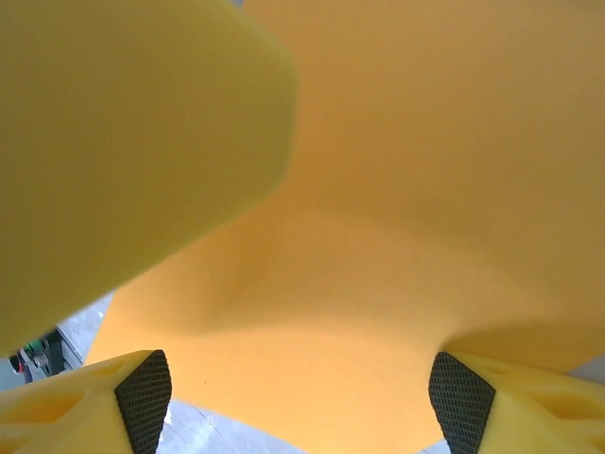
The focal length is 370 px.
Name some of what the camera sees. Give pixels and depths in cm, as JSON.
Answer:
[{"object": "paper", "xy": [378, 236], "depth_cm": 9.1}]

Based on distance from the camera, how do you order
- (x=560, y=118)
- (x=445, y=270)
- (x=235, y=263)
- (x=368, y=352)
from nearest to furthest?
(x=560, y=118) < (x=445, y=270) < (x=368, y=352) < (x=235, y=263)

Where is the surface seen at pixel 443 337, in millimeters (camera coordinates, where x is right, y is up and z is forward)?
(35, -26, 88)

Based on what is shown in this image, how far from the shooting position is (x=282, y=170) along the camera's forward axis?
0.105 metres

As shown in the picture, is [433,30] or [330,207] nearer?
[433,30]

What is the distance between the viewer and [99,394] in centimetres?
6.8

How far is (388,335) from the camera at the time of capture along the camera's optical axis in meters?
0.098

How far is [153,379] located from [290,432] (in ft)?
0.250

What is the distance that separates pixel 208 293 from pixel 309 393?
52 millimetres

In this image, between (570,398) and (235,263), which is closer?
(570,398)

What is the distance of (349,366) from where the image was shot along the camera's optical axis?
0.110m

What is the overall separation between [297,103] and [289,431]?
119 mm

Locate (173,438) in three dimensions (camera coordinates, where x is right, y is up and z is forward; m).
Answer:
(-0.074, -0.125, 0.219)

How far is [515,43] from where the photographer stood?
0.206 feet

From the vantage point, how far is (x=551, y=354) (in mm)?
74

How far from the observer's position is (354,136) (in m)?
0.087

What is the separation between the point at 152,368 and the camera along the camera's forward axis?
8.4cm
